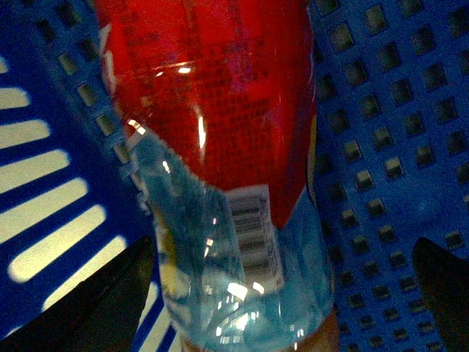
What is the Euclidean distance from the gripper fingertips to the blue basket at (397, 102)?
[A] 4.6 centimetres
[B] 2.9 centimetres
[C] 7.4 centimetres
[D] 11.7 centimetres
C
How far is the drink at (215, 102) from where the fingertips are?
[A] 5.1 centimetres
[B] 2.8 centimetres
[C] 9.5 centimetres
A
